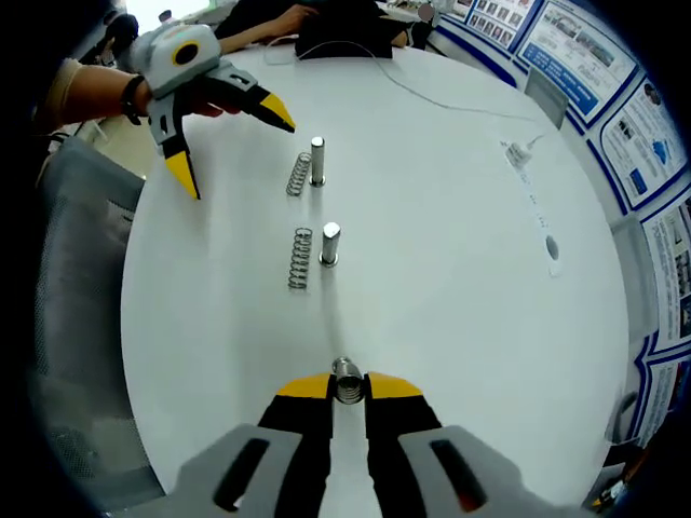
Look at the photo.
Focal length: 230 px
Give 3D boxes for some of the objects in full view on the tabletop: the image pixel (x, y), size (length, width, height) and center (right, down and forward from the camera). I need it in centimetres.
1. silver metal pin: [332, 232], [1.3, 1.2, 5.7], [-1.2, -0.7, 17.4] cm
2. silver metal pin: [316, 176], [1.1, 1.1, 5.7], [-2.7, -9.0, 20.1] cm

